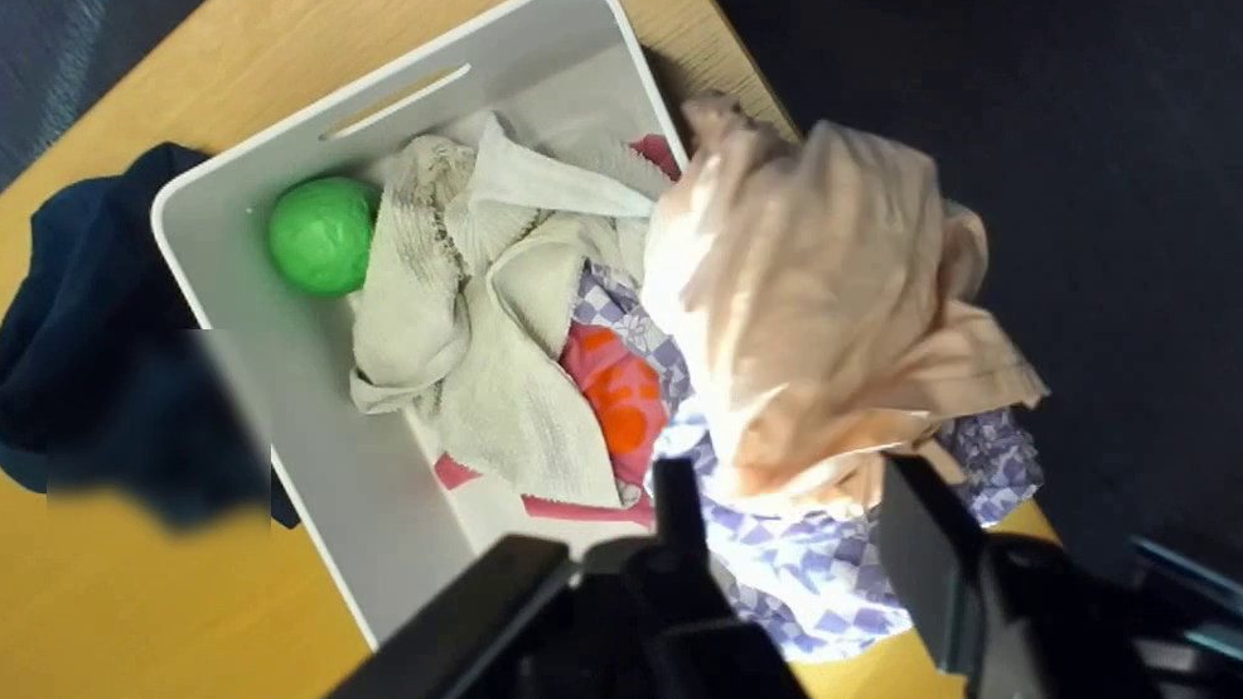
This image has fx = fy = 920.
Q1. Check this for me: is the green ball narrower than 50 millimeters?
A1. Nope

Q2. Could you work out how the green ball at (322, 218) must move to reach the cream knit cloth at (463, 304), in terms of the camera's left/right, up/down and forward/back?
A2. Right 83 millimeters, down 50 millimeters, forward 34 millimeters

